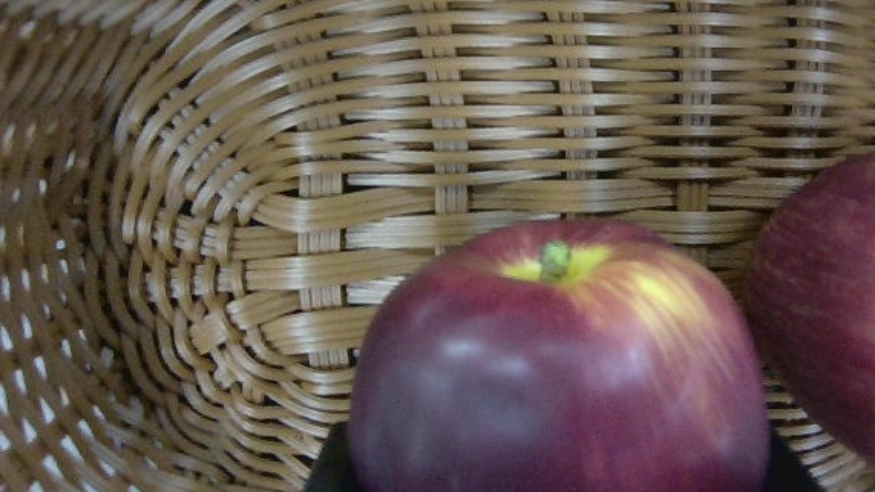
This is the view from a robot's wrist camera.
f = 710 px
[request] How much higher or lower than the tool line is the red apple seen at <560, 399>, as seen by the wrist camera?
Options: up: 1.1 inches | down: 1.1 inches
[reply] up: 1.1 inches
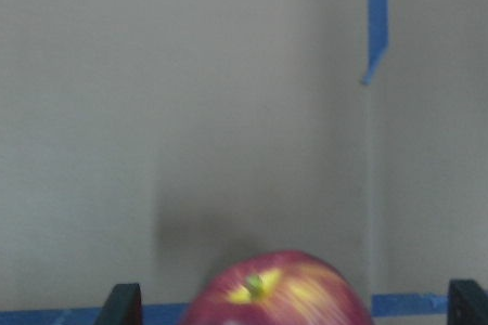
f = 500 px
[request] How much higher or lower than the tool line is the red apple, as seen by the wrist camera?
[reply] Down: 0.4 inches
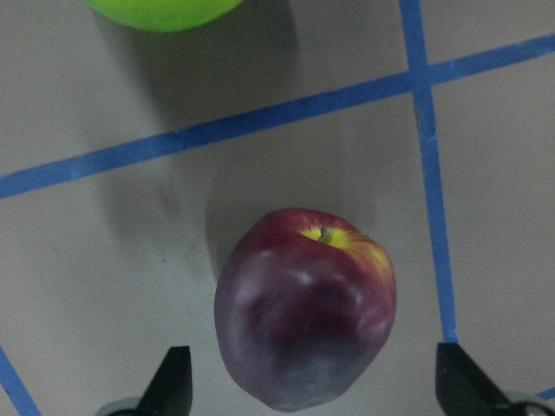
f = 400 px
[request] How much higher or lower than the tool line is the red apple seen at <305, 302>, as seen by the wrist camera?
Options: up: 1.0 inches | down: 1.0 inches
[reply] up: 1.0 inches
